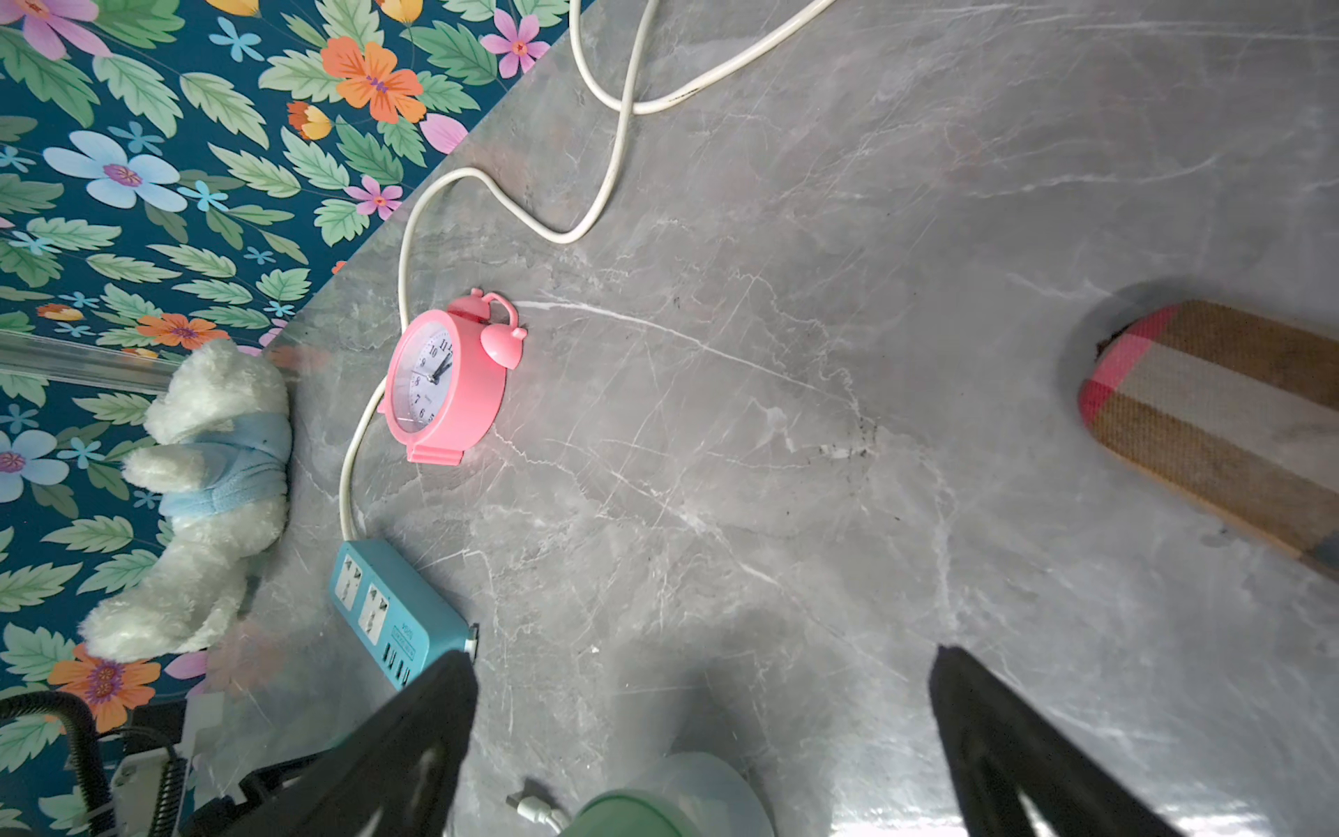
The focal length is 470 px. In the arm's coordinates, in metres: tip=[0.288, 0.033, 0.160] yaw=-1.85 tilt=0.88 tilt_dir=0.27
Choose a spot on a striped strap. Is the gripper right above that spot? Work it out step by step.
Striped strap: pixel (1218, 413)
Spot straight below the gripper: (867, 598)
Error right in the picture ≈ 0.118 m
Error up in the picture ≈ 0.062 m
Picture right, in the arm's axes = (cos(yaw), sin(yaw)) = (cos(-1.85), sin(-1.85)) = (-0.276, -0.961)
Picture up, in the arm's axes = (-sin(yaw), cos(yaw)) = (0.961, -0.276)
Move = error right * picture right + error up * picture up = 0.118 * (-0.276, -0.961) + 0.062 * (0.961, -0.276) = (0.027, -0.131) m
Goal = tip + move = (0.288, 0.033) + (0.027, -0.131) = (0.315, -0.098) m
Distance to move = sqrt(0.027^2 + (-0.131)^2) = 0.134 m
Lined up (within 0.02 m)? 0.134 >= 0.02, so no
